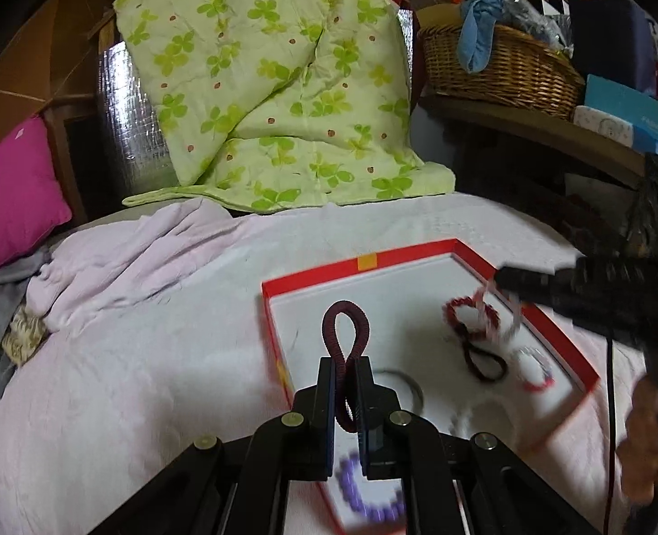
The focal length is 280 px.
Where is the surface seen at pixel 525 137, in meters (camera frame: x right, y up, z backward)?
(0.462, 0.327, -0.490)

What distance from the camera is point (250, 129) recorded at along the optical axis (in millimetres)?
656

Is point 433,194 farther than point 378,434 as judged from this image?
Yes

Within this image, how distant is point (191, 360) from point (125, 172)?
798 millimetres

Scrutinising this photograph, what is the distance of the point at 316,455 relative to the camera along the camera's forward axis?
61 mm

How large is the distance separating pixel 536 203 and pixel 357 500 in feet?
3.057

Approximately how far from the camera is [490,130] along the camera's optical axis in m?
0.853

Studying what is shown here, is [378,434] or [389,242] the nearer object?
[378,434]

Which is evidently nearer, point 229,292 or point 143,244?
point 229,292

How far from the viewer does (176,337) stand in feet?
0.916

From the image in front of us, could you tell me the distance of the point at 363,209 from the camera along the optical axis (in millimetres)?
531

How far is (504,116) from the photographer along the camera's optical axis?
506mm

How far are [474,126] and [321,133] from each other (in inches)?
24.76

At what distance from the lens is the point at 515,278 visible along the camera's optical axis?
0.488 ft

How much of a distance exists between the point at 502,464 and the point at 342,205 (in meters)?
0.544

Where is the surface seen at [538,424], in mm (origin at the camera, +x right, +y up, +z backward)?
(178, -129, -156)

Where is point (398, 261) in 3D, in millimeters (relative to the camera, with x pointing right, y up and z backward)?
(87, 9, -342)

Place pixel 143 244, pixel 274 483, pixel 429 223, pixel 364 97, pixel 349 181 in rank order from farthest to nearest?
1. pixel 364 97
2. pixel 349 181
3. pixel 429 223
4. pixel 143 244
5. pixel 274 483

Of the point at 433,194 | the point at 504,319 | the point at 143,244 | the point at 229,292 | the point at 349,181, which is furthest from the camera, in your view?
the point at 349,181

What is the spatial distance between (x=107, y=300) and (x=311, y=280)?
13.69 inches

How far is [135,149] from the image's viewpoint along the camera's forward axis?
66.9 cm

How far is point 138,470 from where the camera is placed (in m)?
0.145

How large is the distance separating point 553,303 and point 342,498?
18.5 centimetres
